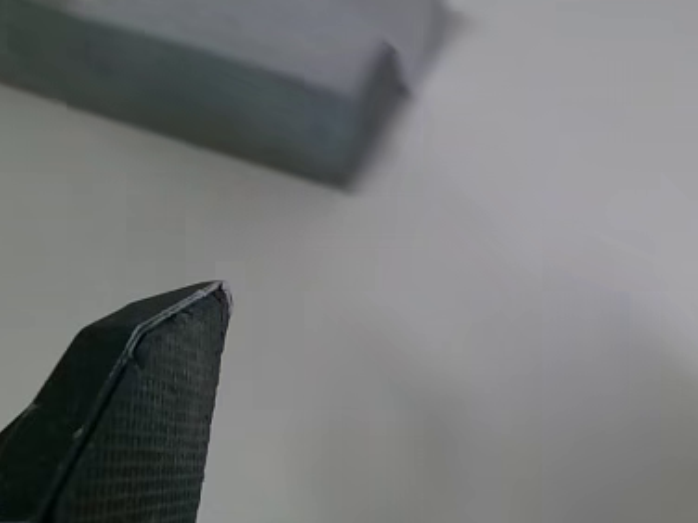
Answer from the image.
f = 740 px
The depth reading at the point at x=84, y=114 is 27.7 centimeters.
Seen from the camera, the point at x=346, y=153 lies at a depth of 25.3 centimeters.
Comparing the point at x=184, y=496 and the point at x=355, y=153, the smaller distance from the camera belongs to the point at x=184, y=496.
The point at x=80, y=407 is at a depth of 6.7 centimeters.
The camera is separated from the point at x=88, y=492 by 6.4 centimeters.
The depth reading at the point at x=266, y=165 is 25.8 centimeters.
